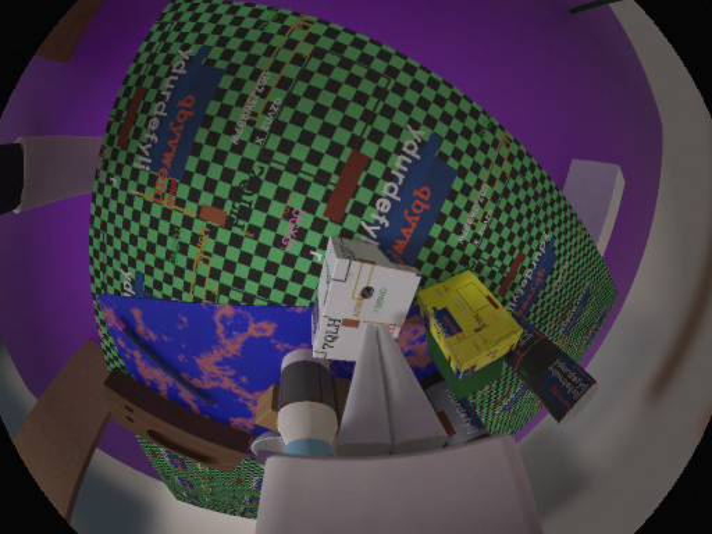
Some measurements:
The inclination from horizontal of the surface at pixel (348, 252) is 90 deg.
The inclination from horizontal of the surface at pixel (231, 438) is 90 deg.
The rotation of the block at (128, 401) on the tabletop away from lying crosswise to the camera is 34 deg.
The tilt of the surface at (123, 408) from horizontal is 2 deg.
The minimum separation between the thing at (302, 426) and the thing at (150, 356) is 102 mm.
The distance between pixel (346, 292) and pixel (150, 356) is 215 mm.
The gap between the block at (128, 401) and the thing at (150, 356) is 44 mm.
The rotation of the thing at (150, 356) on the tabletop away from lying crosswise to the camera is 54 deg.
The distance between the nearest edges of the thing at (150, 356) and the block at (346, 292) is 160 mm.
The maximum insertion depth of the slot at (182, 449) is 12 mm.
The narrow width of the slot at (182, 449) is 48 mm.
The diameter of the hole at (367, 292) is 8 mm.
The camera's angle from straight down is 24 deg.
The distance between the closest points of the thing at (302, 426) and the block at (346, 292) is 33 mm.
